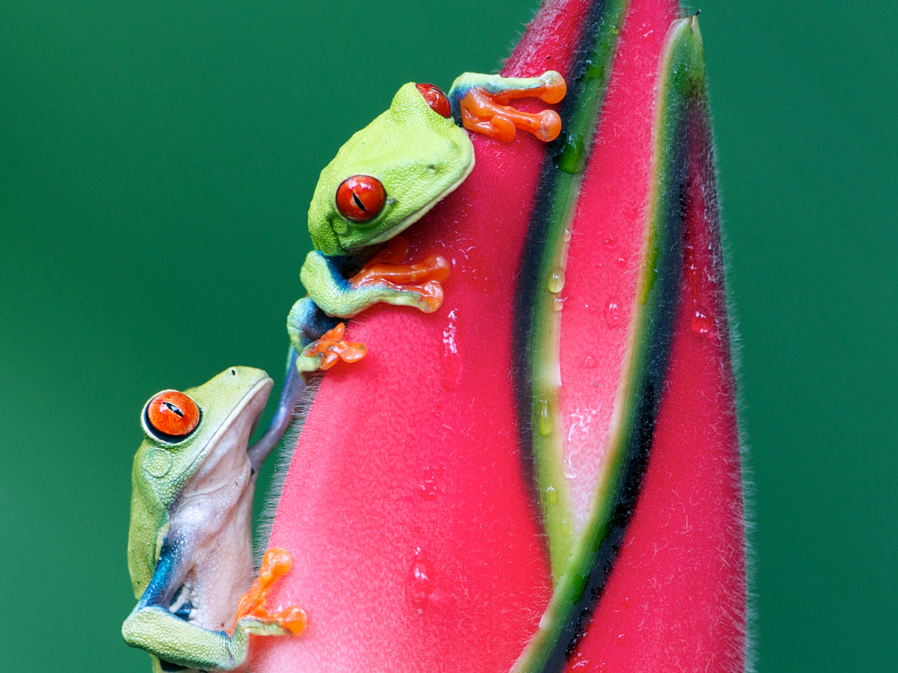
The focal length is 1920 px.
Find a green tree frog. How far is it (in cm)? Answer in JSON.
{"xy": [401, 199], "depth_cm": 12.7}
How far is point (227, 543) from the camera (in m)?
0.157
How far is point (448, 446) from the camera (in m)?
0.121
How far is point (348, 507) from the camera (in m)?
0.124
